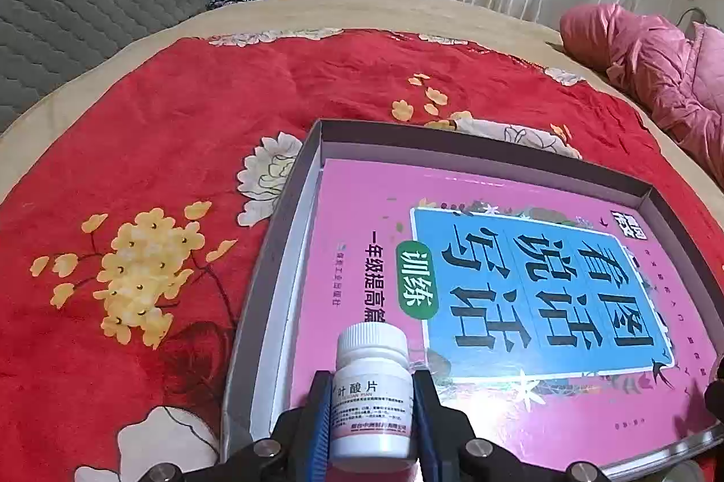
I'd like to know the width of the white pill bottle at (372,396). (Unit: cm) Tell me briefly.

Something like 2.5 cm.

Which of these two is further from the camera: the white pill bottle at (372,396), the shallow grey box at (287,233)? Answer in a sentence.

The shallow grey box is farther.

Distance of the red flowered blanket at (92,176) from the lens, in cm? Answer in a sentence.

It's about 19.4 cm away.

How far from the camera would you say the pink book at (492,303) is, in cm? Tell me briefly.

Approximately 17.3 cm.

